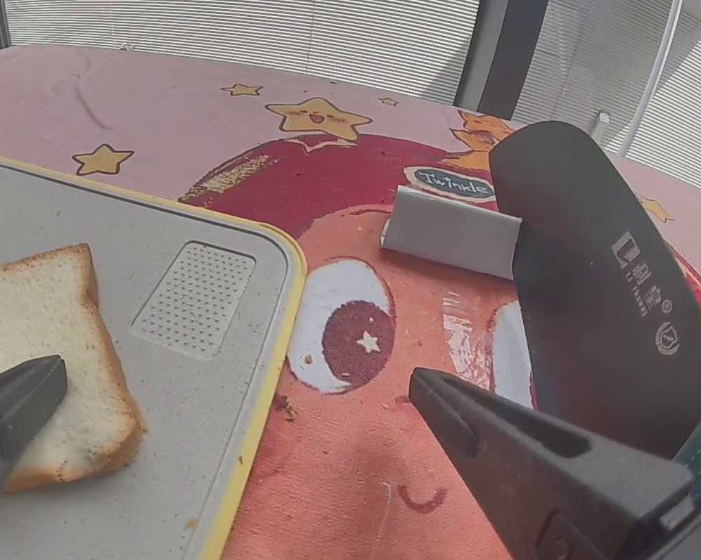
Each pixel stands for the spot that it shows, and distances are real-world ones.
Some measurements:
The segment joining the spot at pixel column 349, row 282 and the spot at pixel column 263, row 133 has a length of 6 in.
Given the spot at pixel column 47, row 227 and the spot at pixel column 263, row 133, the farther one from the lens is the spot at pixel column 263, row 133.
Of the two, the spot at pixel column 349, row 282 and the spot at pixel column 50, row 129, the one nearest the camera is the spot at pixel column 349, row 282.
Ranking the spot at pixel column 396, row 424 and the spot at pixel column 60, row 483 by depth, the farther comes out as the spot at pixel column 396, row 424.
From the spot at pixel column 293, row 183 to the spot at pixel column 396, row 424 it is 5 in.
The estimated depth of the spot at pixel column 293, row 183 from the camera is 8 in.
Measured in 3D, the distance from the spot at pixel column 60, row 483 to the spot at pixel column 47, row 227 is 4 in.
